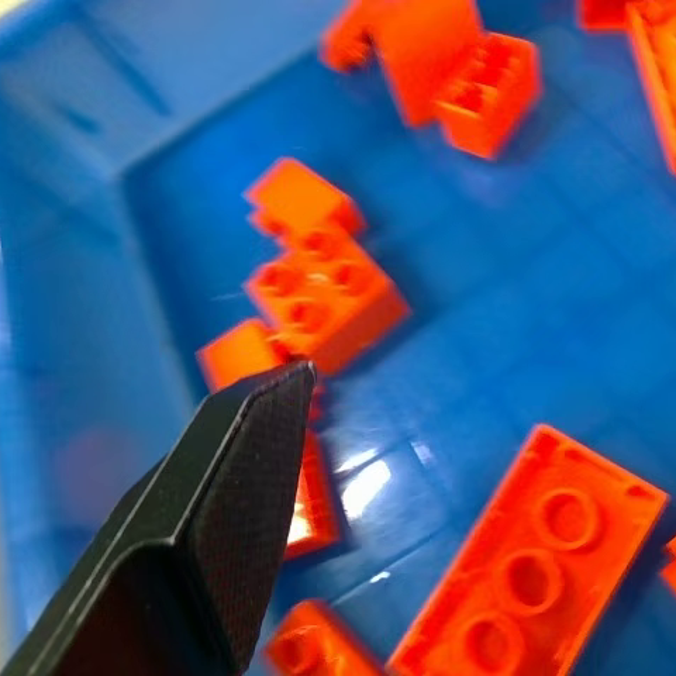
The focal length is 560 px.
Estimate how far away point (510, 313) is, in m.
0.149
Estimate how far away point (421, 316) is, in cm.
15.6
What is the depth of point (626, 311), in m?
0.141
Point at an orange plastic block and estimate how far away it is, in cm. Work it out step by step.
Pixel: (516, 609)
Opposite edges: (466, 543), (595, 624)
Span in pixels = sqrt((595 - 466)^2 + (624 - 543)^2) = 152 px
Physical span ≈ 2.8 cm
Distance = focal length * physical span / span in pixels = 560 * 2.8 / 152 = 10.3 cm
